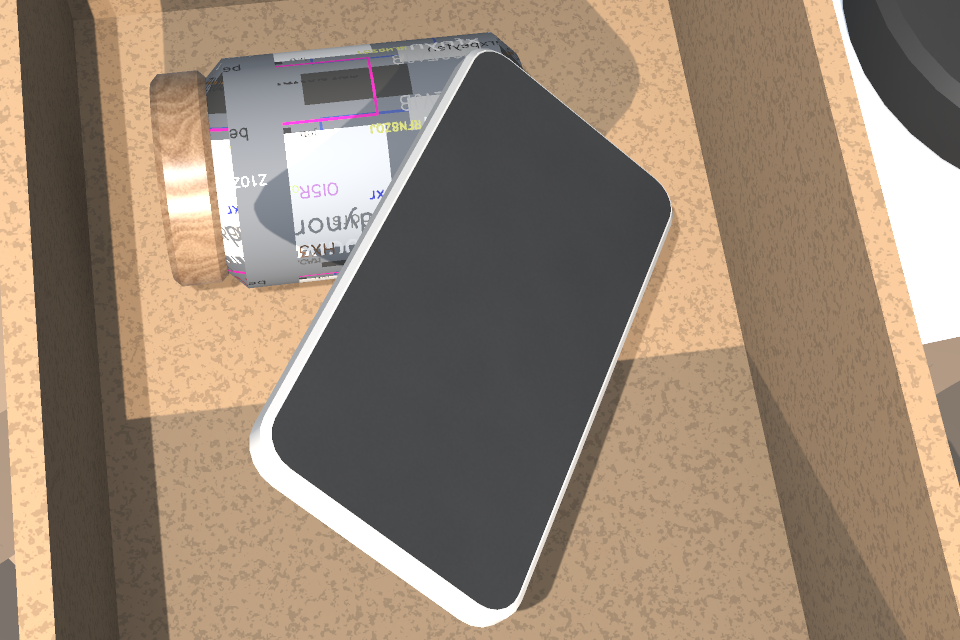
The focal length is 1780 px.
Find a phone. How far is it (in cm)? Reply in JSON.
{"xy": [468, 342], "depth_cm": 41.8}
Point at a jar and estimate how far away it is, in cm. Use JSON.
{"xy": [290, 153], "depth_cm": 46.7}
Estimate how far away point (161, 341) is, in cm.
51.1
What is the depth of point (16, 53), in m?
0.411
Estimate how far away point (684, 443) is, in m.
0.508
